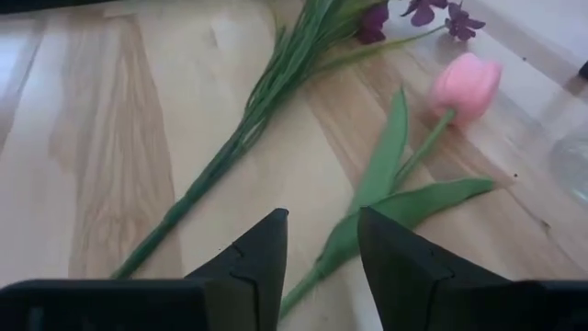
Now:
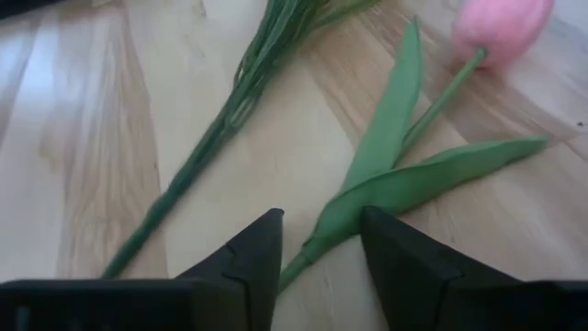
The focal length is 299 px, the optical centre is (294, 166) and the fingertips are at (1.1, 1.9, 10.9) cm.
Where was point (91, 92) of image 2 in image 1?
[103, 99]
